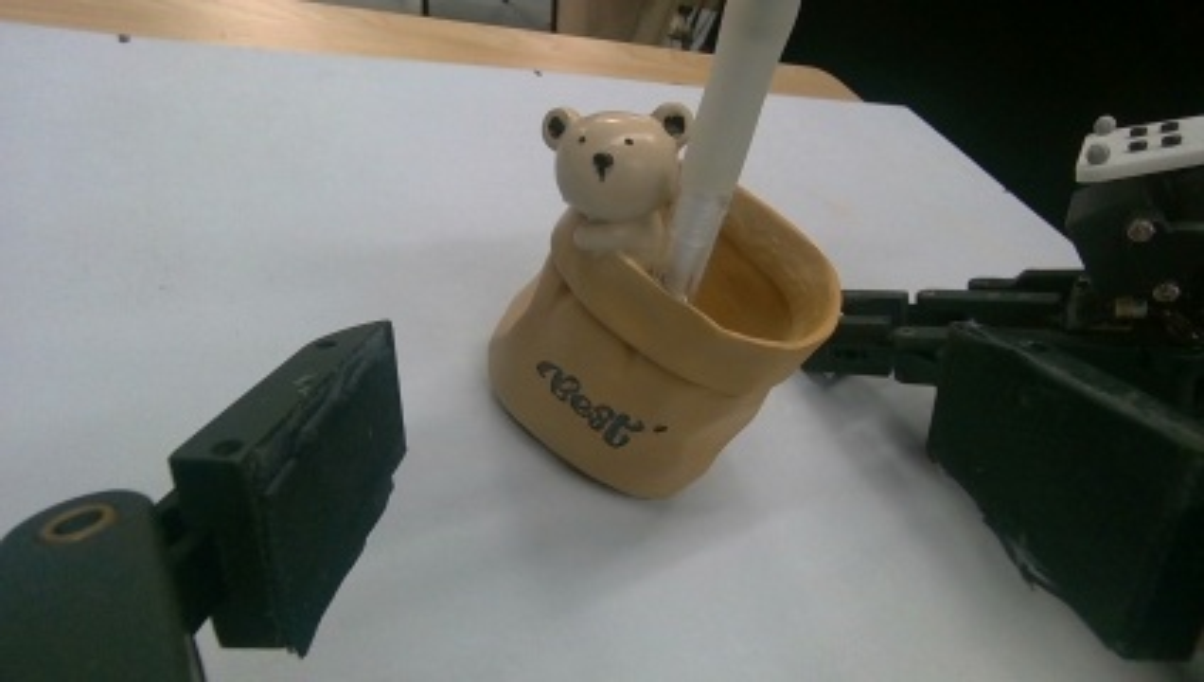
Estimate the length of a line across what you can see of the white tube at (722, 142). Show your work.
Actual span ≈ 1.0 cm
Endpoints: (693, 132), (744, 150)
Apparent span = √((744 − 693)² + (150 − 132)²) = 54 px
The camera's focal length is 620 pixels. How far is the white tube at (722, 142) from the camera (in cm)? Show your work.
Depth = focal length × actual span / apparent span = 620 × 1.0 / 54 = 11.5 cm
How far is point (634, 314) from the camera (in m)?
0.148
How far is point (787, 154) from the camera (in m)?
0.415
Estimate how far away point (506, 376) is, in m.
0.187
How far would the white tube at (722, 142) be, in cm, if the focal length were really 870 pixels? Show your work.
Depth = focal length × actual span / apparent span = 870 × 1.0 / 54 = 16.1 cm
